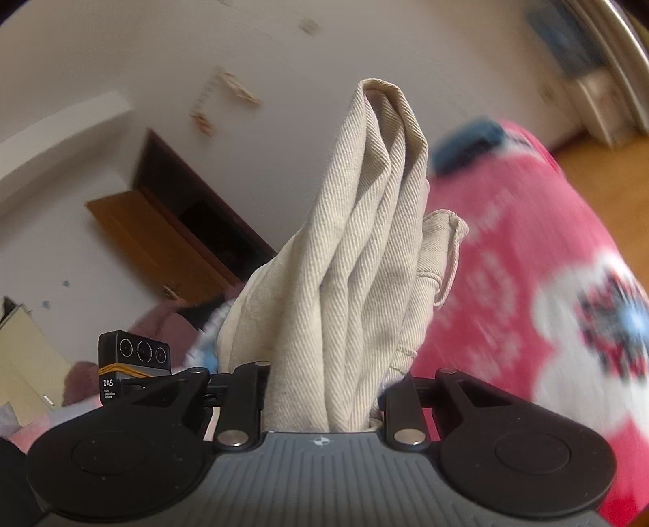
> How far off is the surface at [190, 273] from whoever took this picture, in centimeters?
approximately 243.4 cm
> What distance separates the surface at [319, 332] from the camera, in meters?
approximately 0.080 m
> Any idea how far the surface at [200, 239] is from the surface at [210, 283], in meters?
approximately 0.430 m
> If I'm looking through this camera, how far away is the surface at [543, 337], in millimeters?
approximately 237 mm
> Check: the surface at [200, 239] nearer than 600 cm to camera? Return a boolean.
true
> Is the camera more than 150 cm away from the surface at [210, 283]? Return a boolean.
true
